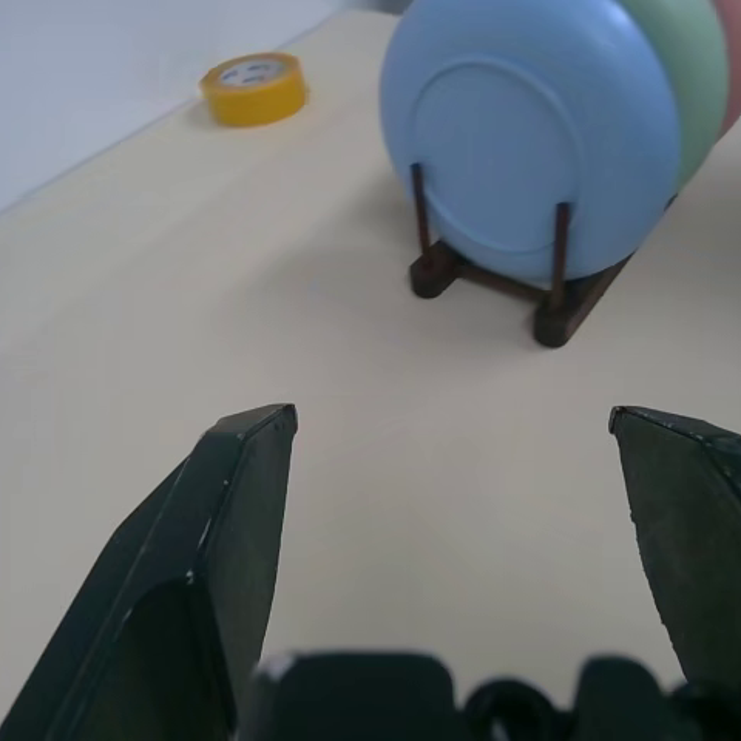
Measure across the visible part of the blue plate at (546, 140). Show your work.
True size: about 16.3 cm
Endpoints: (385, 140), (680, 140)
Apparent size = 680 - 385 = 295 px
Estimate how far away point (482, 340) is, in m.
0.38
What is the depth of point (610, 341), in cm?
36.7
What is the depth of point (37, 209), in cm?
55.5
